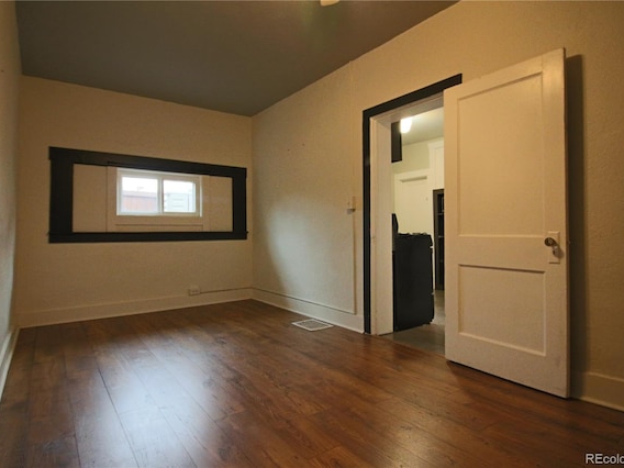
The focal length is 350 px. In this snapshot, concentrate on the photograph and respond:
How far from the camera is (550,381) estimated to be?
2.01 m

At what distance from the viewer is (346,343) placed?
3.02 meters

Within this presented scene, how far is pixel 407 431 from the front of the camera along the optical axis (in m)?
1.66

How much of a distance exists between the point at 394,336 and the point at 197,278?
2.66m

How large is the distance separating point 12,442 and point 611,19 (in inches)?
141

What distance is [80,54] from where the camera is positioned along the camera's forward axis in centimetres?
318

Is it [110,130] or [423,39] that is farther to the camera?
[110,130]

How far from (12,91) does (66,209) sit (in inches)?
52.4

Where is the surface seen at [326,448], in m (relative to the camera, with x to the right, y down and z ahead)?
(0.06, 0.92, 1.52)

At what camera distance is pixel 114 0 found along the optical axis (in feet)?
8.09

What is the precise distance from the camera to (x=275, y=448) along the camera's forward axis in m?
1.52

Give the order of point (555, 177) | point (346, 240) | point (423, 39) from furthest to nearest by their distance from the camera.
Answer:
point (346, 240) > point (423, 39) > point (555, 177)

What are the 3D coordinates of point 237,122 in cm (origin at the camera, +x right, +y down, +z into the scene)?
(-105, -157, 498)

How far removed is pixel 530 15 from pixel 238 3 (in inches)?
75.7

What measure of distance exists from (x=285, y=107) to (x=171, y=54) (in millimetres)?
1490

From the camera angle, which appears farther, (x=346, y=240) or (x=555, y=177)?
(x=346, y=240)

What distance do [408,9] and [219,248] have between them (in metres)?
3.47

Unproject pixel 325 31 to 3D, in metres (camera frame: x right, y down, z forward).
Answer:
(0.11, -1.67, 2.92)

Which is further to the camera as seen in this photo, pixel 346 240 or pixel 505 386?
pixel 346 240

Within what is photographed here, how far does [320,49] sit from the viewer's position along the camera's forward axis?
10.5 ft

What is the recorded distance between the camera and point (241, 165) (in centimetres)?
501

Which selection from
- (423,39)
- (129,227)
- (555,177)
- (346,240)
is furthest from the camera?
(129,227)

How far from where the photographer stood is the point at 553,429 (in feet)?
5.50
